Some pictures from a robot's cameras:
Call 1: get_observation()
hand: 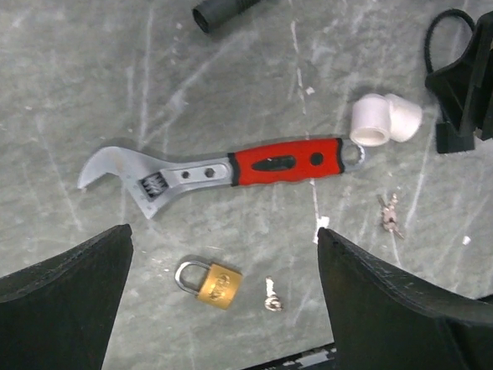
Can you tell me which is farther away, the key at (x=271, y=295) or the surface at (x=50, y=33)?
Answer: the key at (x=271, y=295)
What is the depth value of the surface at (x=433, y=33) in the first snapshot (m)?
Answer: 0.361 m
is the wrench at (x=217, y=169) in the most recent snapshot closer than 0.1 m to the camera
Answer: no
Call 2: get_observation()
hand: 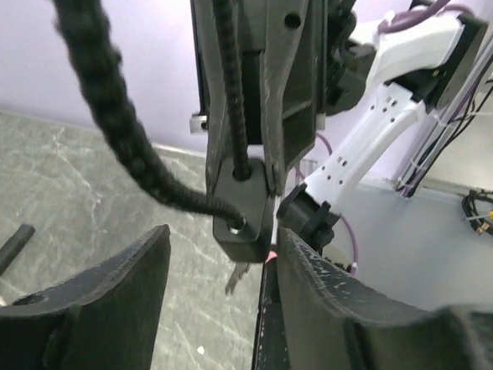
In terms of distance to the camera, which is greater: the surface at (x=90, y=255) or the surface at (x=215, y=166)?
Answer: the surface at (x=90, y=255)
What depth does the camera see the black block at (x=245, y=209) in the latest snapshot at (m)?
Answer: 0.126 m
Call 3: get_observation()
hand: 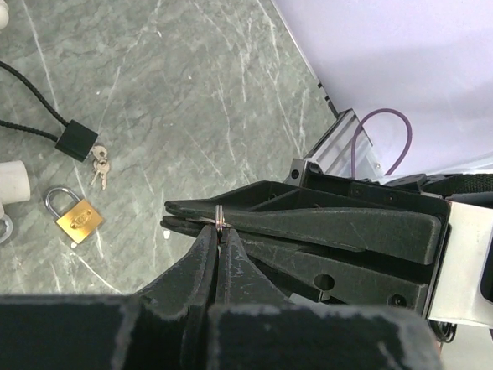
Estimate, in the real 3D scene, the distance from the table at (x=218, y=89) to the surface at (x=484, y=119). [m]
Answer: 0.456 m
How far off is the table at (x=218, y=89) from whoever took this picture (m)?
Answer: 0.530 m
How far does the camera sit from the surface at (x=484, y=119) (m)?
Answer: 0.623 m
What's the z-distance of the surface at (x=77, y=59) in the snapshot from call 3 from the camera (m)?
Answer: 0.401 m
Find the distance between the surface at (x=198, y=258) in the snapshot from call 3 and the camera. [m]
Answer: 0.105 m
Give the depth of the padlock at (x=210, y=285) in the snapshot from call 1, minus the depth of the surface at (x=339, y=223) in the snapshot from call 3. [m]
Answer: 0.156 m
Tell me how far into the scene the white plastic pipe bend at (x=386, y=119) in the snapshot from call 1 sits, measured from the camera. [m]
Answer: 0.316 m
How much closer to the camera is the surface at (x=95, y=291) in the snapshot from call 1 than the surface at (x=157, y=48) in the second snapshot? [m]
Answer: 0.614 m
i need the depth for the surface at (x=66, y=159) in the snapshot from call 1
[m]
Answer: 0.290 m
